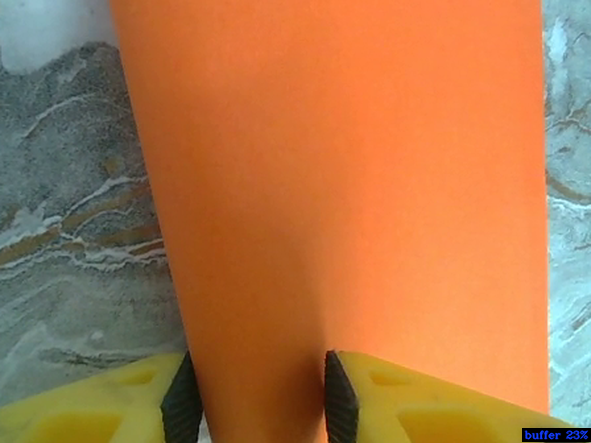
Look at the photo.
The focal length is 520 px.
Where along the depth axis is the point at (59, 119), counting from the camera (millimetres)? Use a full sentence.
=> The distance from the camera to the point at (59, 119) is 74 mm.
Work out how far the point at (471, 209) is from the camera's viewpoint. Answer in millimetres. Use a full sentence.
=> Measured from the camera, the point at (471, 209) is 116 mm away.
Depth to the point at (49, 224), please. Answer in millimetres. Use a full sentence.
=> The picture puts the point at (49, 224) at a depth of 77 mm.
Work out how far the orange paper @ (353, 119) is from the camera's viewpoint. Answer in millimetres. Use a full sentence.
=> The range from the camera to the orange paper @ (353, 119) is 90 mm.
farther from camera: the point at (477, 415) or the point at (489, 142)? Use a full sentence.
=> Out of the point at (477, 415) and the point at (489, 142), the one further from the camera is the point at (489, 142).
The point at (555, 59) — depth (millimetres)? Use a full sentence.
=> The point at (555, 59) is at a depth of 120 mm.
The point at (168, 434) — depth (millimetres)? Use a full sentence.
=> The distance from the camera to the point at (168, 434) is 70 mm.
